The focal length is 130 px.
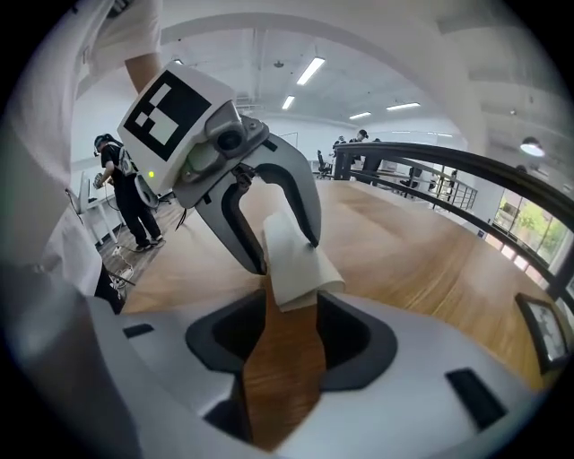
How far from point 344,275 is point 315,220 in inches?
3.01

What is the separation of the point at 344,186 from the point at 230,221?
0.673 meters

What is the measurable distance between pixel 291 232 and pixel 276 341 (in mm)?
122

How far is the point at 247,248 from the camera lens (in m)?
0.124

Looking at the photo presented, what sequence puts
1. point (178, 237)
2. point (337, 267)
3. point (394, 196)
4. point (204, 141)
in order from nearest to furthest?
point (204, 141) < point (337, 267) < point (178, 237) < point (394, 196)

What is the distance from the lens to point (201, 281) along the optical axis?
132mm

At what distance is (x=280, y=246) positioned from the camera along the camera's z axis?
0.527 ft

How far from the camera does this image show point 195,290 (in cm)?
11.9

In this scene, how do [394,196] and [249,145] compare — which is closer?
[249,145]

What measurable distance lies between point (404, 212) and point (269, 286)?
453 mm

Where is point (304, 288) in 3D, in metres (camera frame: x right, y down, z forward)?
(0.011, 0.051, 0.105)

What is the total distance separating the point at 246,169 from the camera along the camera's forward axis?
123 millimetres

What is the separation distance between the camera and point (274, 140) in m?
0.119

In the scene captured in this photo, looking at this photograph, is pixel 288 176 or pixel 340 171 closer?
pixel 288 176

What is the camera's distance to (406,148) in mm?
532

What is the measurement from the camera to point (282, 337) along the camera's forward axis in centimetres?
8.9

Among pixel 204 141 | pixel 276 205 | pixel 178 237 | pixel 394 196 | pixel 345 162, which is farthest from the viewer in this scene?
pixel 345 162

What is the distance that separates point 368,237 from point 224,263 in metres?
0.237

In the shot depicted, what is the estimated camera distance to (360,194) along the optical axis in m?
0.516

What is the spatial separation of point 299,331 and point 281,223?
14.5cm

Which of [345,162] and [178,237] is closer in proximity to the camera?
[178,237]

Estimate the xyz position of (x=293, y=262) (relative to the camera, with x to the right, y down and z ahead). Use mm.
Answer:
(3, 36, 133)

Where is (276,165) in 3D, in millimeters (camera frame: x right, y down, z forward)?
(-14, -59, 123)
